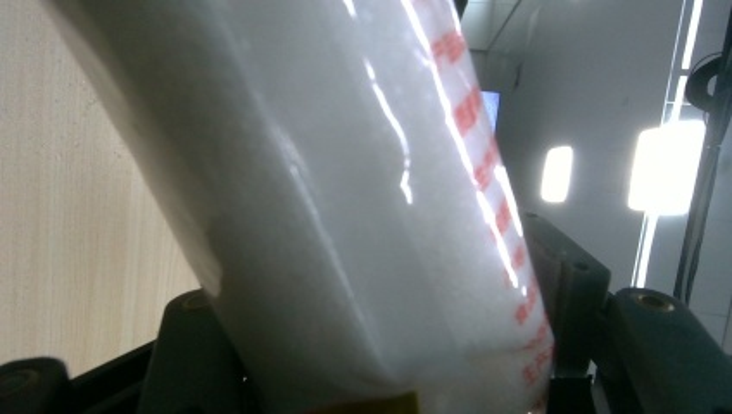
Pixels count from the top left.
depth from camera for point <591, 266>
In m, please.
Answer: 0.074 m
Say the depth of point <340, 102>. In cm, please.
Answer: 4.9 cm
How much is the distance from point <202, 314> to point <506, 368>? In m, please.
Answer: 0.056 m
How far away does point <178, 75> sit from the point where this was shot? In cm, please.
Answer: 4.6 cm
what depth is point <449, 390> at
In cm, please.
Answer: 6.1 cm
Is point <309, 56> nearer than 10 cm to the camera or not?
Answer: yes
